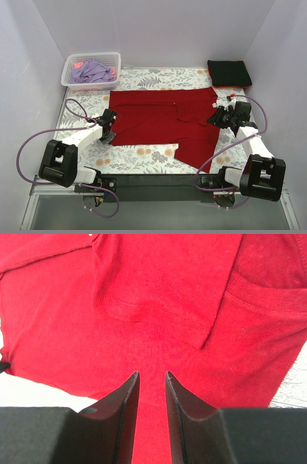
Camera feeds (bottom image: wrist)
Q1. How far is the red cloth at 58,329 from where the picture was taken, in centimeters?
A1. Roughly 35.2 centimeters

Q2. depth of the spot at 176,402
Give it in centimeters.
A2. Roughly 8.6 centimeters

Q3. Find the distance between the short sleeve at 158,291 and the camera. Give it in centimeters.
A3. Roughly 22.2 centimeters

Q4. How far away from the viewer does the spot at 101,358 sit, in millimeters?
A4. Roughly 297 millimeters

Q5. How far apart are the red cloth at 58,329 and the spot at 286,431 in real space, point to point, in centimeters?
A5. Roughly 38.3 centimeters

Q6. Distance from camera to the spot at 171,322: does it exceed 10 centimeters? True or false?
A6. True

